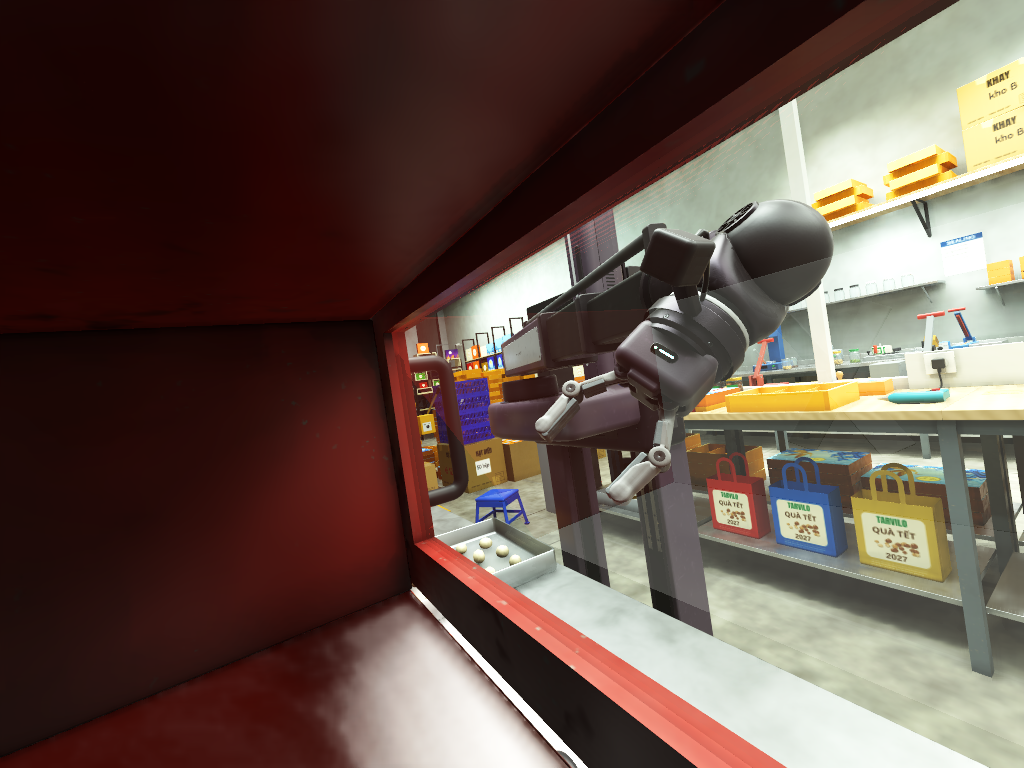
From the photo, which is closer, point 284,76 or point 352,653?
point 284,76

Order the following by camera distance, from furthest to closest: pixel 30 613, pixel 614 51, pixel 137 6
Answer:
pixel 30 613 > pixel 614 51 > pixel 137 6

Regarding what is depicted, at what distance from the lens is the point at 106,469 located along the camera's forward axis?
24.8 centimetres

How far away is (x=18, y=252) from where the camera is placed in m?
0.141

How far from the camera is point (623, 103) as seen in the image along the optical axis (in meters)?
0.110

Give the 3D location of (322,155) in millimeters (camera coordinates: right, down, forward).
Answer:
(-53, -63, 112)

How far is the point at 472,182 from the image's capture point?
0.139 meters

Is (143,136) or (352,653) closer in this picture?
(143,136)

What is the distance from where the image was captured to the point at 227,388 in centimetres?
28.3

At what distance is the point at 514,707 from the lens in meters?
0.201

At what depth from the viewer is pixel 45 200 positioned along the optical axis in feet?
0.375

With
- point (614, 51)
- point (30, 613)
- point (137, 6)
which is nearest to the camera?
point (137, 6)

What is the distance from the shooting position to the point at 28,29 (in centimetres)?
6.8

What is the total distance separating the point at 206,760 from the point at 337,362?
0.236 meters

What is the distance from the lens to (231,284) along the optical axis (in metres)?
0.206

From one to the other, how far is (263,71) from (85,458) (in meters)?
0.283

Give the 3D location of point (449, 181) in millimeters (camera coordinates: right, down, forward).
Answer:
(-21, -68, 136)

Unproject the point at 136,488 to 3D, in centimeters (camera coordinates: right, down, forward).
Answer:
(-23.6, 6.6, 25.4)

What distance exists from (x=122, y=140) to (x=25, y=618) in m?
0.291

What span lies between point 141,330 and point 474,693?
0.299 meters

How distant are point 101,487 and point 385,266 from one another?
0.224m

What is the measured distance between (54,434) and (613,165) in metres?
0.334

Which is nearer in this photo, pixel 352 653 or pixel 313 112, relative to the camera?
pixel 313 112
